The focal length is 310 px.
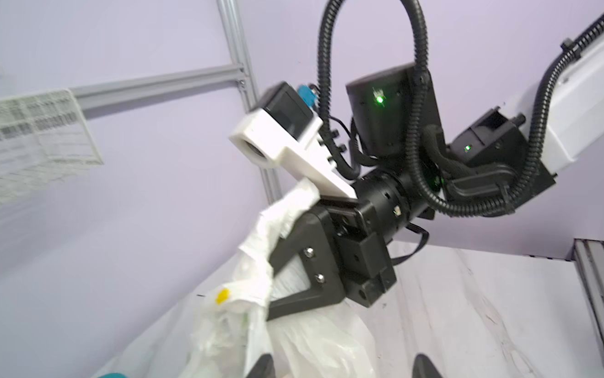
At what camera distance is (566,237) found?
1.813 ft

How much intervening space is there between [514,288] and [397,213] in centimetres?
40.0

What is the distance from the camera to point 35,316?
50.6 cm

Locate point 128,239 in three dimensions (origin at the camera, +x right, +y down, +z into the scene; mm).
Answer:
(-307, 86, 607)

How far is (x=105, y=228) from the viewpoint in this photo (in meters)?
0.578

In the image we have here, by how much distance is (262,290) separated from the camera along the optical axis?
0.573ft

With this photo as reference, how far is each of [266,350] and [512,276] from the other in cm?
53.1

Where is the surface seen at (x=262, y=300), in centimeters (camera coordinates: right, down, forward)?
(-2.0, 5.7, 17.1)

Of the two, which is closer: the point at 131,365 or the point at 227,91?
the point at 131,365

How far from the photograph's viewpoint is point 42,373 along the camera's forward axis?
51.1 centimetres

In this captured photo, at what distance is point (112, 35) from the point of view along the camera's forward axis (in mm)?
569

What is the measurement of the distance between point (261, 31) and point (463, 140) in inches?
24.29

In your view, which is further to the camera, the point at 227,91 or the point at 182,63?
the point at 227,91

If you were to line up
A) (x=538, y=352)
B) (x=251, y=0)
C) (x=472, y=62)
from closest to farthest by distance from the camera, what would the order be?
(x=538, y=352), (x=472, y=62), (x=251, y=0)

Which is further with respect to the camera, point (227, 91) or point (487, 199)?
point (227, 91)

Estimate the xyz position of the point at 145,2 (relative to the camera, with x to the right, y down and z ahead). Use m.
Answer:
(-0.275, -0.314, 0.611)

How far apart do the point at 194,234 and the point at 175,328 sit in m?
0.190

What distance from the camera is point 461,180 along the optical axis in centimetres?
22.4

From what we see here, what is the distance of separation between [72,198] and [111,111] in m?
0.146

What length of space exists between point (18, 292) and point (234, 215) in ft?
1.312

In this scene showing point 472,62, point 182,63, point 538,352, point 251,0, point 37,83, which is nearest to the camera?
point 538,352

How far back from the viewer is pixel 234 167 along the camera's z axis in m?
0.807

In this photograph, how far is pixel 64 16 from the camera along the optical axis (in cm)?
51.6
